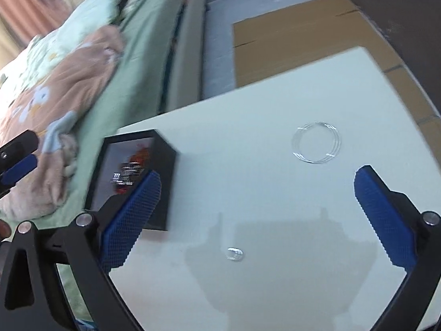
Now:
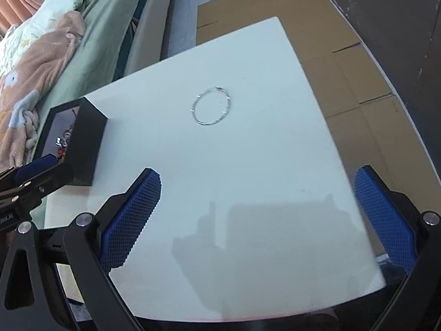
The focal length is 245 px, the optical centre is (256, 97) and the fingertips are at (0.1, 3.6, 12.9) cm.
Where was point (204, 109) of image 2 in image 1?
[309, 146]
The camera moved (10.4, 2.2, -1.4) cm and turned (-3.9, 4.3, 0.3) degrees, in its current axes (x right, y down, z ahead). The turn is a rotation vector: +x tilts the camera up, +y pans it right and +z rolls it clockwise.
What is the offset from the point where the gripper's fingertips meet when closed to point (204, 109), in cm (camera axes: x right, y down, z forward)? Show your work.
Same point in image 1: (309, 146)
Lens distortion: small
Corrected for the turn = (309, 146) rotated by (3.9, -4.3, -0.3) degrees = (290, 128)
Parallax in x = 290 − 204 = 86 px
Pixels from centre = 290 − 256 = 34 px
Depth = (focal length × move right − pixels from centre × move ahead) / parallax = (245 × 10.4 − 34 × (-1.4)) / 86 = (2548 − (-47.6)) / 86 = 2595.6 / 86 = 30.2 cm
Right of the camera = (x − centre x) × depth / focal length = (204 − 256) × 30.2 / 245 = -6.4 cm
Down from the camera = (y − centre y) × depth / focal length = (109 − 97) × 30.2 / 245 = 1.5 cm
Offset = (right, down, depth) − fingertips = (-6.4, 1.5, 30.2) − (0.1, 3.6, 12.9) = (-6.5, -2.1, 17.3) cm
If I closed now, would that point be between the fingertips? no
